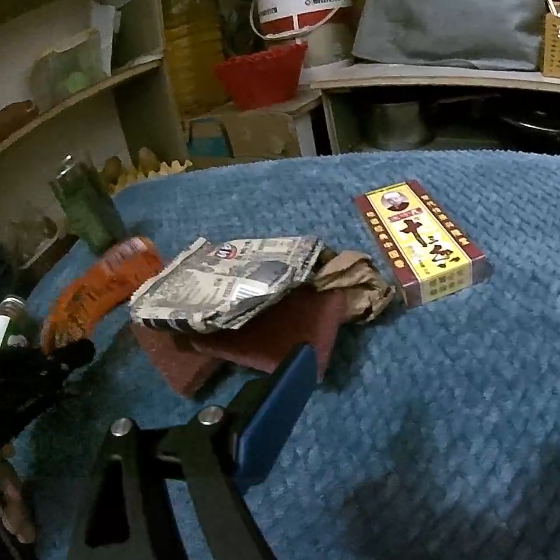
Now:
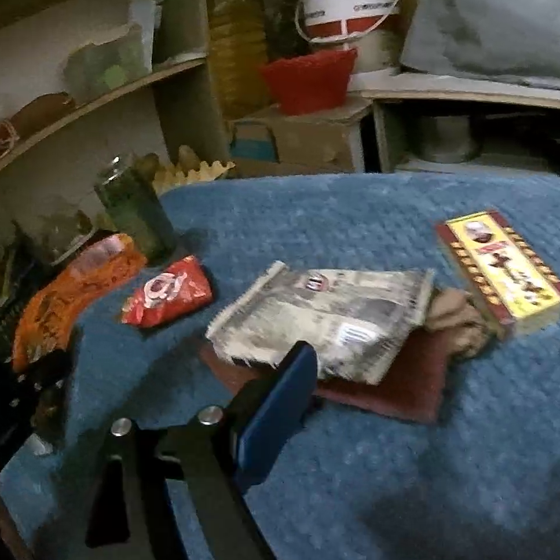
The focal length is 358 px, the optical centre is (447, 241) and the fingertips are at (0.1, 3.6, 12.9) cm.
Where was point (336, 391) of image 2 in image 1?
[227, 349]
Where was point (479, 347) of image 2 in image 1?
[378, 310]
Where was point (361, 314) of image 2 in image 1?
[253, 275]
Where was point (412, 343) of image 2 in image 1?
[298, 300]
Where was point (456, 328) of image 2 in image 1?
[350, 289]
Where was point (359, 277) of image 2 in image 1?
[263, 244]
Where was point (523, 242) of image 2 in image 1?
[438, 209]
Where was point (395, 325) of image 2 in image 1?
[282, 283]
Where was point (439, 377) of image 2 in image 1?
[329, 337]
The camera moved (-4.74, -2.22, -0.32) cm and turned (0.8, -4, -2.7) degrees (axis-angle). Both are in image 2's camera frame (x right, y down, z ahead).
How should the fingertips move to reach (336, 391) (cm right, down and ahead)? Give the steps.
In image 1: (227, 349)
Lens distortion: too large to triangulate
Depth by eye ≈ 16.7 cm
Right of the camera ≈ -5.7 cm
Down from the camera ≈ 7.7 cm
Offset = (right, down, depth) − fingertips = (-5.7, 7.7, 16.7) − (0.1, 3.6, 12.9) = (-5.8, 4.1, 3.8) cm
Between the fingers? no
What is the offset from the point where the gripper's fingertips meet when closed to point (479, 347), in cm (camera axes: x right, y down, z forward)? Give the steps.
In image 1: (378, 310)
Lens distortion: small
With the camera's turn undone = (378, 310) rotated by (-0.8, 4, 2.7) degrees = (400, 312)
Parallax in x = 400 − 479 = -79 px
Pixels from centre = 400 − 447 = -47 px
Depth = (focal length × move right − pixels from centre × move ahead) / parallax = (358 × (-4.74) − (-47) × (-0.32)) / (-79) = (-1696.92 − 15.04) / (-79) = -1711.96 / (-79) = 21.7 cm
Right of the camera ≈ 2.1 cm
Down from the camera ≈ 6.7 cm
Offset = (right, down, depth) − fingertips = (2.1, 6.7, 21.7) − (0.1, 3.6, 12.9) = (2.0, 3.1, 8.8) cm
Between the fingers? no
